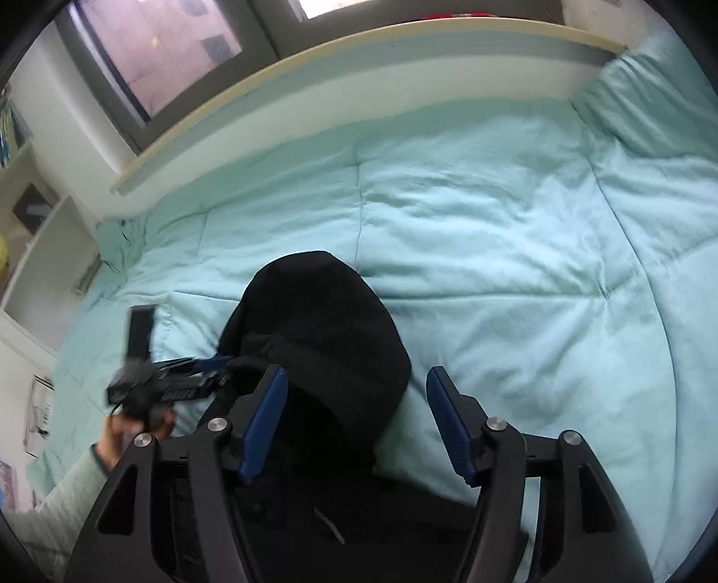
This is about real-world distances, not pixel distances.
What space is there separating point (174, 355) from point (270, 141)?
0.476m

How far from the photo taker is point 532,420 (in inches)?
8.03

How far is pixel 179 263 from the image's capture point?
50.2cm

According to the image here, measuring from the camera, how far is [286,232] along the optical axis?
1.349 feet

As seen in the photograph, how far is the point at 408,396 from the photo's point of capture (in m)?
0.253

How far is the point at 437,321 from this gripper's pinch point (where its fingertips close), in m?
0.158

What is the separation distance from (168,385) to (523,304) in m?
0.343

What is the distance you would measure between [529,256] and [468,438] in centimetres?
25.8

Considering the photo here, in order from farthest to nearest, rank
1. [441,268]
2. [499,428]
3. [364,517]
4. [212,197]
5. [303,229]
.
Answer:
1. [212,197]
2. [303,229]
3. [441,268]
4. [364,517]
5. [499,428]

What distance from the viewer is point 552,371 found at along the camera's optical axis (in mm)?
214

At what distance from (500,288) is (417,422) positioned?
0.157m

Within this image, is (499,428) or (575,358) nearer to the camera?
(499,428)

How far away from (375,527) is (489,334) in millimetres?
218

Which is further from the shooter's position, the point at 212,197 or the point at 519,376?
the point at 212,197

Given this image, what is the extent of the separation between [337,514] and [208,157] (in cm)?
75.2

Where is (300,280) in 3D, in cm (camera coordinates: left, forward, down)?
(5.9, 27.2, -2.2)

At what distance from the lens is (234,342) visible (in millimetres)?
295

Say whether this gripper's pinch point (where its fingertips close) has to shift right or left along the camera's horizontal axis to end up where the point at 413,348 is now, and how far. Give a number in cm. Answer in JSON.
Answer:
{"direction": "right", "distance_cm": 5.2}

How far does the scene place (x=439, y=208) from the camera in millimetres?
317

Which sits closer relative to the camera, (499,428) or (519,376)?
(499,428)

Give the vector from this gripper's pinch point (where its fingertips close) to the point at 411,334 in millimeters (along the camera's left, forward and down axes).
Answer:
(-51, 143, -4)

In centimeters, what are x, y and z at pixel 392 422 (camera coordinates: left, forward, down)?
(-3.2, 24.8, 11.6)

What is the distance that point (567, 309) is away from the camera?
0.232 metres

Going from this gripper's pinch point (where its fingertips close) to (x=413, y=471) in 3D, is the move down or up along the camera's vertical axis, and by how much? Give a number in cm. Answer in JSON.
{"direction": "down", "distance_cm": 12.2}

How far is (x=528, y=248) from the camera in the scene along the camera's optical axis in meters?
0.263

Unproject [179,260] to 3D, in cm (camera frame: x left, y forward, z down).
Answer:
(39.3, 51.0, -9.2)

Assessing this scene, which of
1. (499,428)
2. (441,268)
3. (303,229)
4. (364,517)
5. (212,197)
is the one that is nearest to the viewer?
(499,428)
